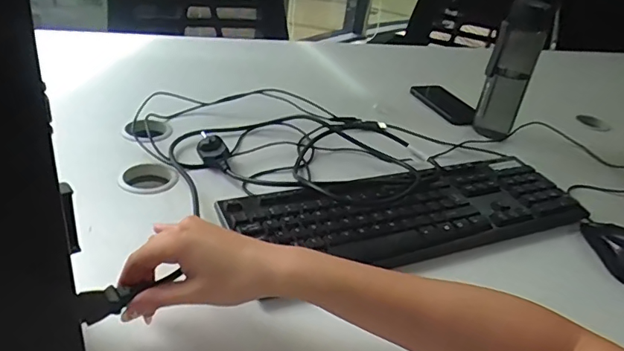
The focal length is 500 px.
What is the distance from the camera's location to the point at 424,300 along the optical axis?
14.59 inches

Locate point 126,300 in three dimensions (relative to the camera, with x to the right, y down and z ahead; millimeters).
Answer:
(-138, 93, 370)

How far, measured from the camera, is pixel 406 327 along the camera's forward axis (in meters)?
0.370

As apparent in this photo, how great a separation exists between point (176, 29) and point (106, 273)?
93.2 cm

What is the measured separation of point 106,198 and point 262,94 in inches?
12.10

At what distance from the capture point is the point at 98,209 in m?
0.532

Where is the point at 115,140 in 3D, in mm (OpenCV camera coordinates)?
(-260, -46, 657)

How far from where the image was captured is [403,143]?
0.691 meters

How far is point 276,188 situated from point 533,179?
34.4cm

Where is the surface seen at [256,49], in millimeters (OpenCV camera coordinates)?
(-116, -264, 1037)

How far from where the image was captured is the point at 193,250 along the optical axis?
1.157 feet

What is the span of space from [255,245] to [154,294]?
82mm

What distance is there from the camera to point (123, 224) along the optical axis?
53.4 centimetres

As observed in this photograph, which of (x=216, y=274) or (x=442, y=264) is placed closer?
(x=216, y=274)

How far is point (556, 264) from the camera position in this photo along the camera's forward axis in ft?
1.814

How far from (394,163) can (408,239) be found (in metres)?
0.172

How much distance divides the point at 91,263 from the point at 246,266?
21.2cm

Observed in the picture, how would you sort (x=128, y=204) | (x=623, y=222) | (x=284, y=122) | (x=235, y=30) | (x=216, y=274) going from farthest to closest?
(x=235, y=30) > (x=284, y=122) > (x=623, y=222) > (x=128, y=204) > (x=216, y=274)

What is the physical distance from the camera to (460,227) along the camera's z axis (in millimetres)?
550

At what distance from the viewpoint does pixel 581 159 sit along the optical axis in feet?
2.578

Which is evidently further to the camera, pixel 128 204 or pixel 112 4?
pixel 112 4

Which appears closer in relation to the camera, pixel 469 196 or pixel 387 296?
pixel 387 296

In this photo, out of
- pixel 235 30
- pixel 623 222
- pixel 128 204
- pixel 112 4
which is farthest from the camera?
pixel 235 30
